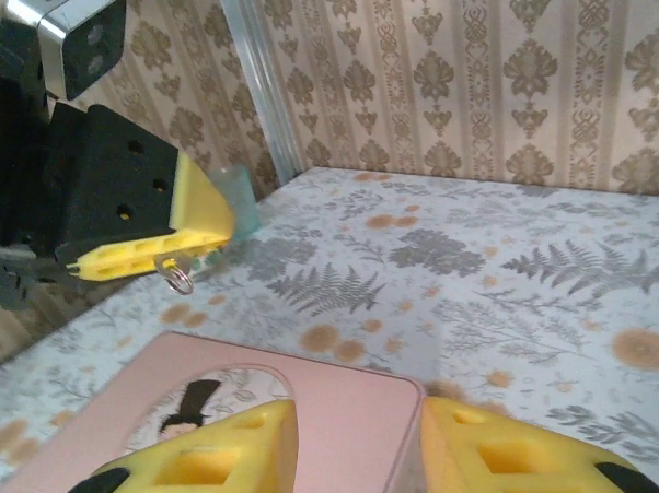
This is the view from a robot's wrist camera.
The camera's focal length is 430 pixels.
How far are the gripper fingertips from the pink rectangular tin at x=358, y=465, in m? 0.155 metres
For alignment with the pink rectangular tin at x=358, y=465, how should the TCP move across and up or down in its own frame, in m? right 0.002 metres, then down 0.126 metres
